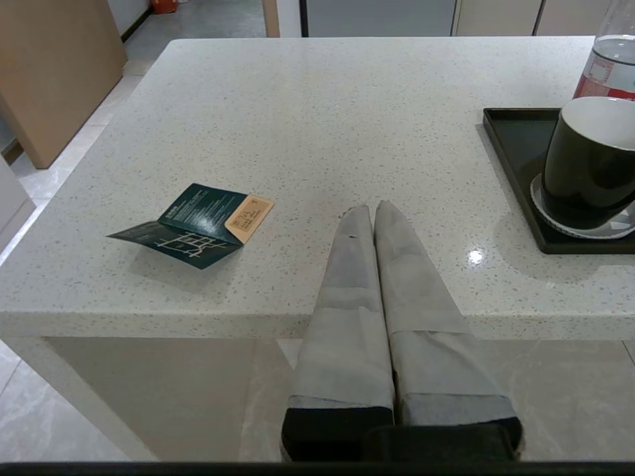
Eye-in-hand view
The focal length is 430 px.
Between pixel column 578, row 26 and the tray at column 518, row 172, the distance is 187.1 centimetres.
Between pixel column 145, row 194 and pixel column 587, row 195, the distance is 42.9 centimetres.
Between pixel column 77, row 49 and pixel column 280, row 147, the distance is 235.0 centimetres.
Between pixel column 64, row 81 and pixel column 100, row 223, the distance is 217.6 centimetres.
For pixel column 100, row 223 versus pixel column 280, row 147, closer to the camera is pixel column 100, row 223.
As far as I can tell, the tray at column 518, row 172 is 46.5 centimetres from the camera.
Out of pixel column 145, row 194 and pixel column 77, row 49, the one further from the camera is pixel column 77, row 49.
The offset in depth of pixel column 578, row 26 relative to pixel column 587, row 195 is 148.9 centimetres.
